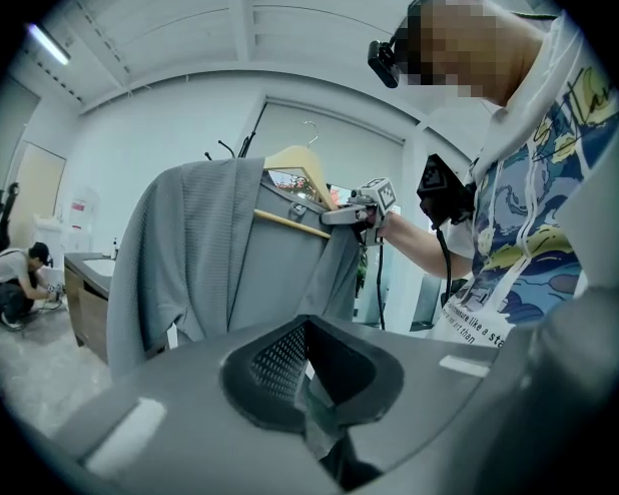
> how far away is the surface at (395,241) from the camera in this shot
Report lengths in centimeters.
Estimated at 38.2 centimeters.
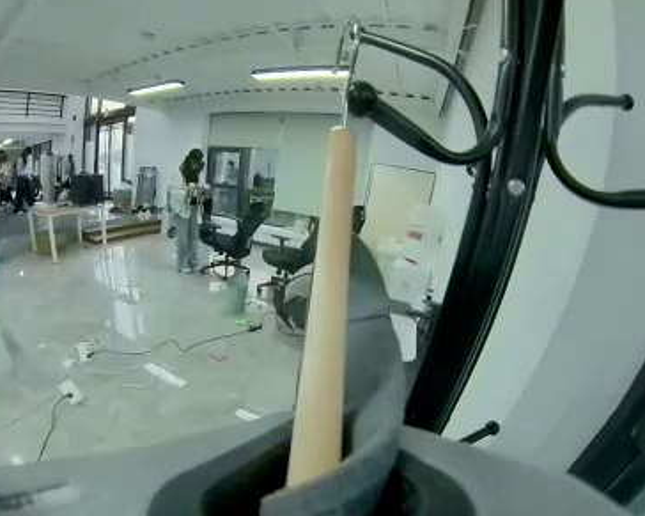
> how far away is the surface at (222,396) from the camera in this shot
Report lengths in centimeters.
Estimated at 151.5 centimeters.
